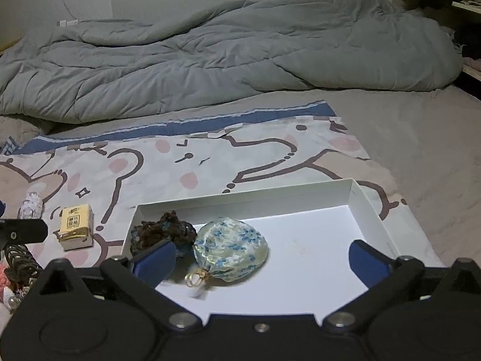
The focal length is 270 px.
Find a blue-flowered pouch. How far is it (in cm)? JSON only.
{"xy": [231, 248], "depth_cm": 31.4}
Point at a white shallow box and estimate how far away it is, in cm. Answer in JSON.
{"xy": [243, 197], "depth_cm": 37.1}
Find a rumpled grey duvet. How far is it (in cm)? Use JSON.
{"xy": [222, 54], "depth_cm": 74.4}
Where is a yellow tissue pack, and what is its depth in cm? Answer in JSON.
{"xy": [76, 224], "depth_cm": 33.9}
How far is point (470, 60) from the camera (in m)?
0.807
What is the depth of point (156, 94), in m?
0.697
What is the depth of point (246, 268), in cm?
30.0
